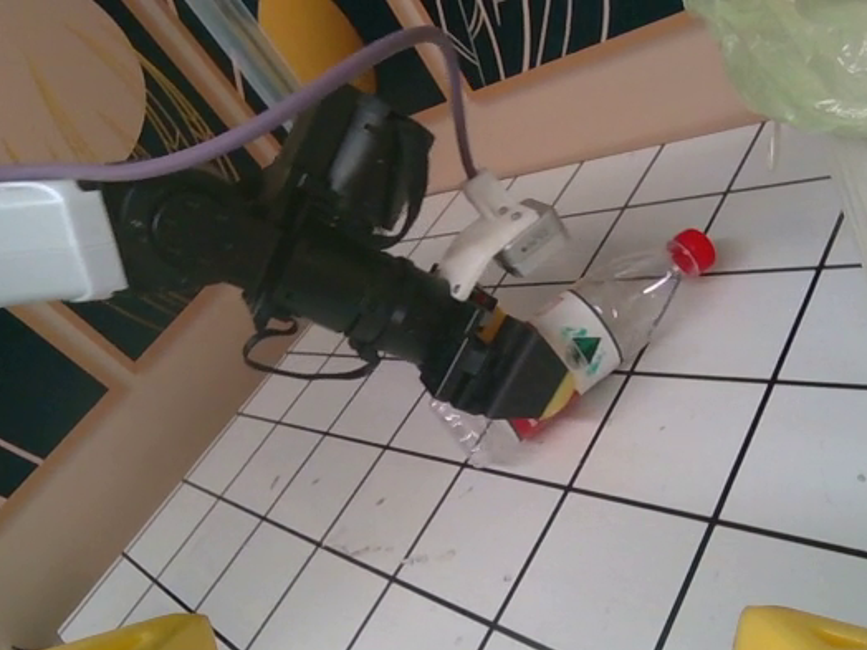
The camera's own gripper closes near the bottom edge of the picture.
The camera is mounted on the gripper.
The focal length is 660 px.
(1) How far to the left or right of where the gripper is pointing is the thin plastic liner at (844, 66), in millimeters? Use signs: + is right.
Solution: +82
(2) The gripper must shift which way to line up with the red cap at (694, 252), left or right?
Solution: right
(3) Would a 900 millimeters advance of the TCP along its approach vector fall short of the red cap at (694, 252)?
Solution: no
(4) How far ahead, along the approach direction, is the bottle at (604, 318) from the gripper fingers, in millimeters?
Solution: 364
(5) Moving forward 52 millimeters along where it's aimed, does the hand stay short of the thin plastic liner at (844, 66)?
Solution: yes
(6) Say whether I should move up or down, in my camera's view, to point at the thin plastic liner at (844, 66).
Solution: up
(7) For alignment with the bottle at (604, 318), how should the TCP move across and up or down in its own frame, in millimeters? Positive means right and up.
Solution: [+97, -77]
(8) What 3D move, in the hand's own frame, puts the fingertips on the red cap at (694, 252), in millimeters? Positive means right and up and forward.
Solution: [+162, -37, +392]
